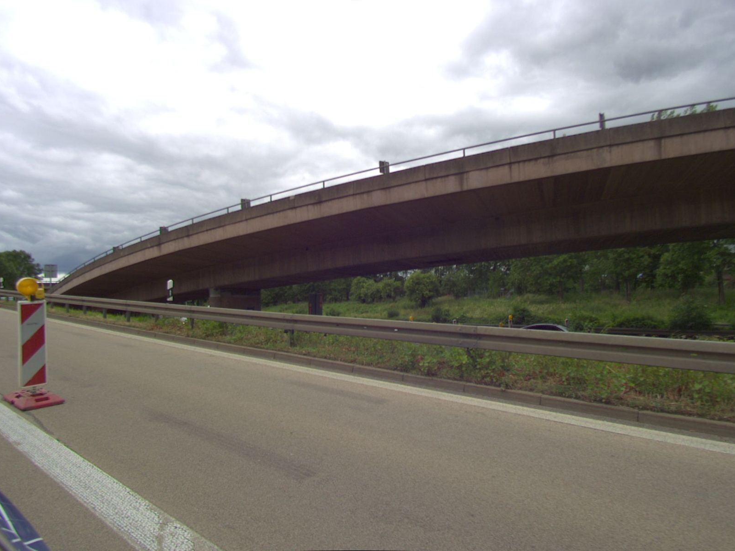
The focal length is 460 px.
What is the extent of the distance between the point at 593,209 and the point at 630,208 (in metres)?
1.28

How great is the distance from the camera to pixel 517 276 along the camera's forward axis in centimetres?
5965

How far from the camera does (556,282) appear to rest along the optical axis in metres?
50.2

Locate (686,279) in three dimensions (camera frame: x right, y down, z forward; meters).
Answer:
(29.61, 0.37, 43.09)

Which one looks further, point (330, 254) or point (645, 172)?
point (330, 254)

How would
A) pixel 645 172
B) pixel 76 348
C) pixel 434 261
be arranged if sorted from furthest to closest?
1. pixel 434 261
2. pixel 645 172
3. pixel 76 348

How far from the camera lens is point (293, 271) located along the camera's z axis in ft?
82.0

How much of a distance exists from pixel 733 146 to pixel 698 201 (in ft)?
13.7

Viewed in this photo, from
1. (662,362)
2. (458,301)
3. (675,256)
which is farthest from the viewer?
(458,301)

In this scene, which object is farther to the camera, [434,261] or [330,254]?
[330,254]

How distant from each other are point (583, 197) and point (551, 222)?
5.41 feet

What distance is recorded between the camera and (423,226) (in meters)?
20.9

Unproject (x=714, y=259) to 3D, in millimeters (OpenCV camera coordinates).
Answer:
(27189, -1245, 36465)

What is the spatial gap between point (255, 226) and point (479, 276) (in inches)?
2046

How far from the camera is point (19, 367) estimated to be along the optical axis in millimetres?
8001

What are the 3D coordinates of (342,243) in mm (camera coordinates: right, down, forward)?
(-1275, -1583, 23266)

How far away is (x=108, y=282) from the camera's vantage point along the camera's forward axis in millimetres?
35127

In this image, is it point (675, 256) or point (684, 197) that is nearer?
point (684, 197)

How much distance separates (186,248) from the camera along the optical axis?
79.0ft

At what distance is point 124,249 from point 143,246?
110 inches

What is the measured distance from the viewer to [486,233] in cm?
1984

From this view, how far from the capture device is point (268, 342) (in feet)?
31.2

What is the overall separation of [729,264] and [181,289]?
42.6m
